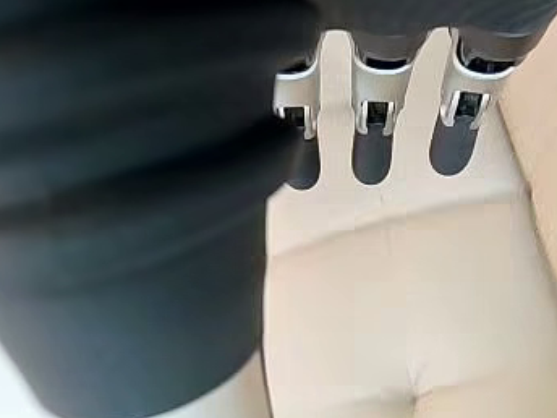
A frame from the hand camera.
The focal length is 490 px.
Calculate the distance from the spot at pixel 199,276 to the spot at pixel 392,391. Answer in metres. Answer in JSON.
Answer: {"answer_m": 0.503}
How far into the scene is the spot at pixel 556,253, counting from the camera, in metres? Answer in JSON.
Answer: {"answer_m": 0.491}
How much distance lies between the spot at pixel 446,0 and the spot at pixel 467,20, point to point, in metres? Answer in JSON.
Answer: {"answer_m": 0.008}
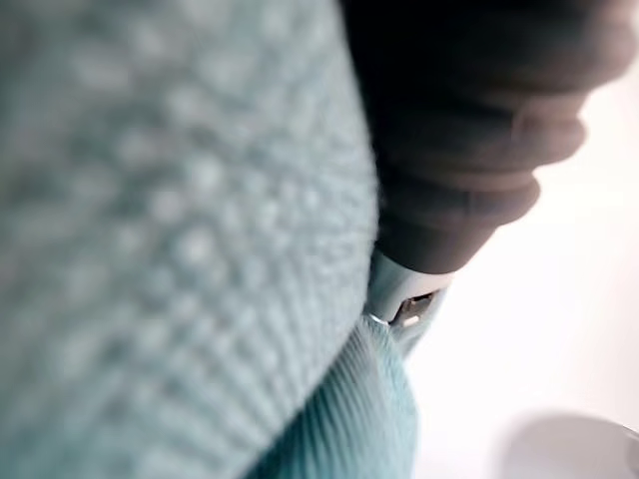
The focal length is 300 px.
Calculate the distance from the spot at pixel 330,116 to the spot at pixel 17,227. Answer in metres. Answer in JSON.
Answer: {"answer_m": 0.061}
How far into the scene is the spot at pixel 461,232, counting from the camera, in metres? Answer in JSON.
Answer: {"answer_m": 0.076}
How much distance lies between the spot at pixel 83,354 and the spot at pixel 130,410, point to point, in metres? Answer in JSON.
Answer: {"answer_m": 0.020}
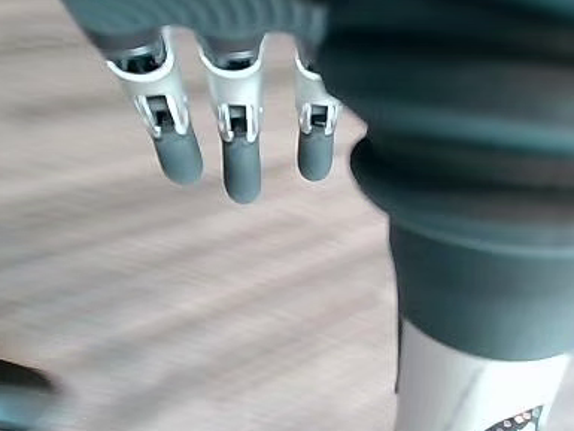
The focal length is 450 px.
Calculate the distance from the spot at pixel 330,382 to the spot at pixel 339,196. Answer in metres. Answer in JSON.
Answer: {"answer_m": 0.280}
How far into the scene is the spot at pixel 339,196, counting from the camera, in metres? Answer in JSON.
Answer: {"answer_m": 0.686}
How much distance lies between the spot at pixel 528,260 and the spot at pixel 328,352, point to point, in metres? Answer in JSON.
Answer: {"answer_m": 0.578}
